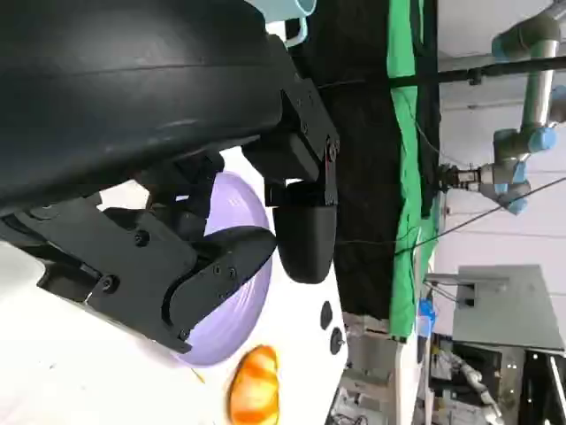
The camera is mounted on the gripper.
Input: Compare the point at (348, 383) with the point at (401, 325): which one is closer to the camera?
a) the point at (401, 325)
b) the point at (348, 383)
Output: a
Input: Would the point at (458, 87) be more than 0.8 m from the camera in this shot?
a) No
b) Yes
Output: b
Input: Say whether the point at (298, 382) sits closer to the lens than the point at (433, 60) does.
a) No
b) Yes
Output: b
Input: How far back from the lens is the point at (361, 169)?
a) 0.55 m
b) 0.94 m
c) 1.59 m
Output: b
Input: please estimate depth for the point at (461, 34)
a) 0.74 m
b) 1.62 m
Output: b
